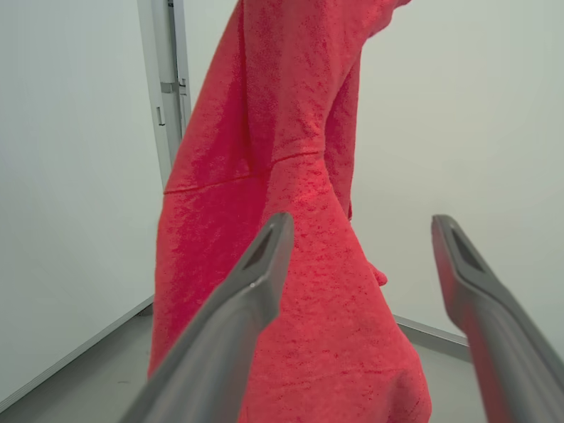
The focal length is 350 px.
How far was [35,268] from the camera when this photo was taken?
58.8cm

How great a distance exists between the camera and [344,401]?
0.136 metres

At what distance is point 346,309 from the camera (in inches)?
5.40

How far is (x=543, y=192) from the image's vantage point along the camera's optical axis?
0.498 metres

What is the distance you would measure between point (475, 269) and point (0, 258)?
0.634m

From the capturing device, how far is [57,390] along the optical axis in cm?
71.6

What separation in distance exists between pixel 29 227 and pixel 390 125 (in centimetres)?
57.3

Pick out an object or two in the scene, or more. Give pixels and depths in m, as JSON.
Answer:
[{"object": "red garment", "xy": [280, 154], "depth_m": 0.146}]

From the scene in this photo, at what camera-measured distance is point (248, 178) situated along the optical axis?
0.543 ft

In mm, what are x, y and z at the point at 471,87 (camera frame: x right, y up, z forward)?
(296, 196, 498)

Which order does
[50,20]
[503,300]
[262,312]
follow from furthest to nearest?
1. [50,20]
2. [262,312]
3. [503,300]

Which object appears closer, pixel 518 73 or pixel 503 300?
pixel 503 300

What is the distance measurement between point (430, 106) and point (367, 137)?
12.6 cm

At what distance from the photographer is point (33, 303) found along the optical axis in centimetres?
60.1

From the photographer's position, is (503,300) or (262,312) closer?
(503,300)

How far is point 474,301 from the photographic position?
71 millimetres

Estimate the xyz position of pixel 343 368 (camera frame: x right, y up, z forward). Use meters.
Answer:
(0.024, -0.061, 0.137)

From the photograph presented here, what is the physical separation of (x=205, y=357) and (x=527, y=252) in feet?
2.127
